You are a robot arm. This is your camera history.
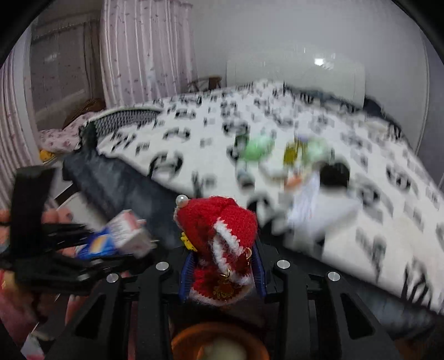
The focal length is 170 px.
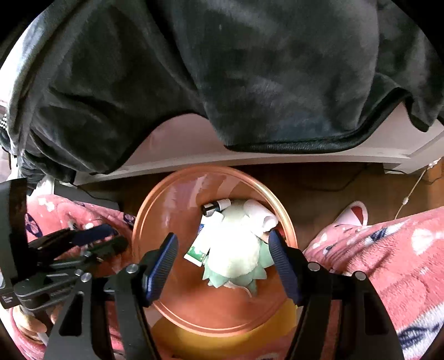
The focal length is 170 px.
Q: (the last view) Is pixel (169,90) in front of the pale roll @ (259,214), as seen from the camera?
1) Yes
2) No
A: 1
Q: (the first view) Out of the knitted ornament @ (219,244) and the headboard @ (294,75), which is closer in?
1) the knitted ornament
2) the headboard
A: 1
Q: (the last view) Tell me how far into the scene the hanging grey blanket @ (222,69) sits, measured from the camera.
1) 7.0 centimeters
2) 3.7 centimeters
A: 1
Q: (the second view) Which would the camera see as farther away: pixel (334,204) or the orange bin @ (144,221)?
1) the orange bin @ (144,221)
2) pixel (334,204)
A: 2
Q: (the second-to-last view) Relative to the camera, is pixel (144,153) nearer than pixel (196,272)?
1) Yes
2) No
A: 2
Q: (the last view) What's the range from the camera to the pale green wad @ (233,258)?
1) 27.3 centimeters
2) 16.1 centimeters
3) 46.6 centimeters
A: 1
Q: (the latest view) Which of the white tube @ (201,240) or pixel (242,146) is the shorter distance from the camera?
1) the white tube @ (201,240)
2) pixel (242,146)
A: 2
